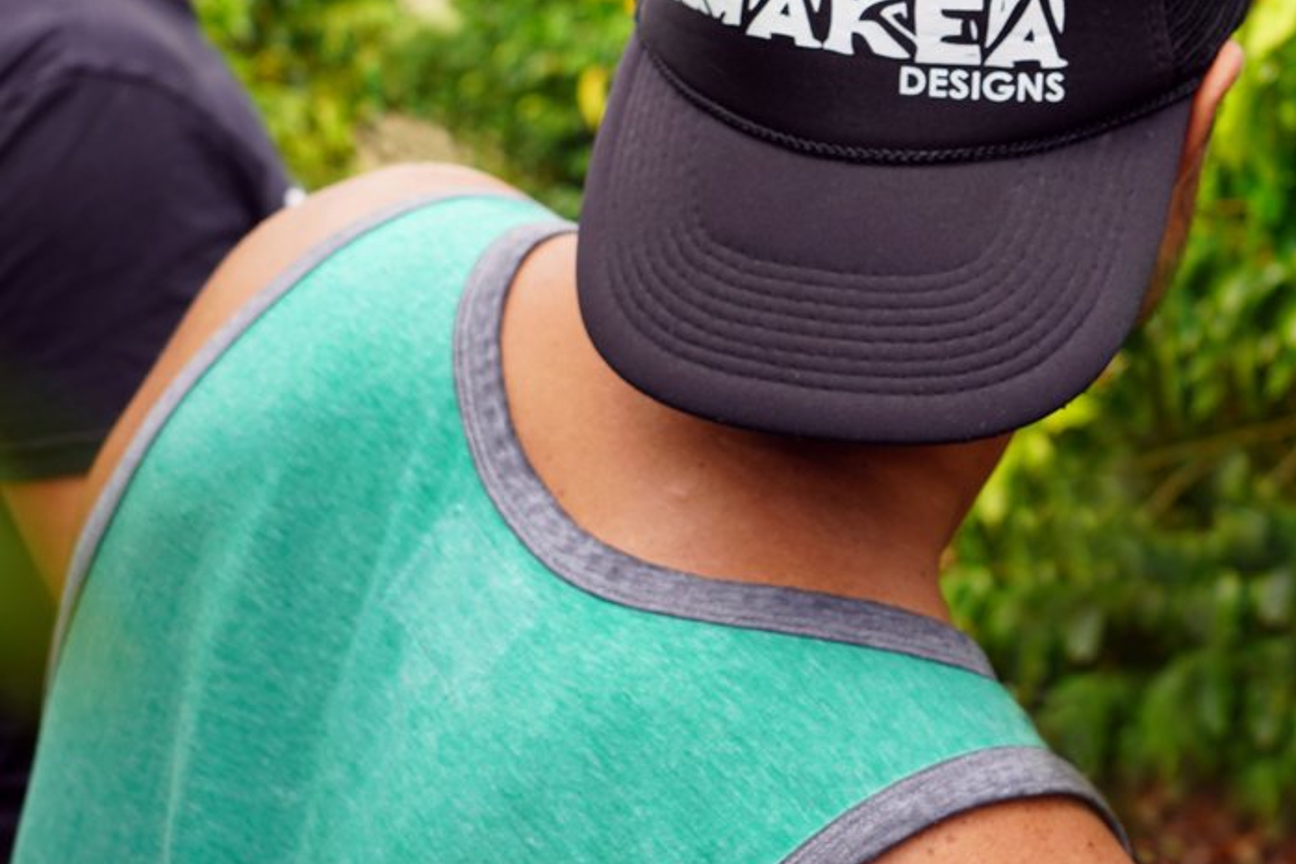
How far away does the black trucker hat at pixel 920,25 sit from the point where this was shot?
85.4 cm
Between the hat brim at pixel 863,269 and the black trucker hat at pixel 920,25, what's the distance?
7.0 cm
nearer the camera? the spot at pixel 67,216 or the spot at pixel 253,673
The spot at pixel 253,673
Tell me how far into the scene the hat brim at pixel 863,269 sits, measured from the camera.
85.7 cm
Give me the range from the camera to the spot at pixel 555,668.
79.8 cm
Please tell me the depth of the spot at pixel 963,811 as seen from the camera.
75.3 cm
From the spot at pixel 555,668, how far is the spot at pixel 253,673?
11.6 cm
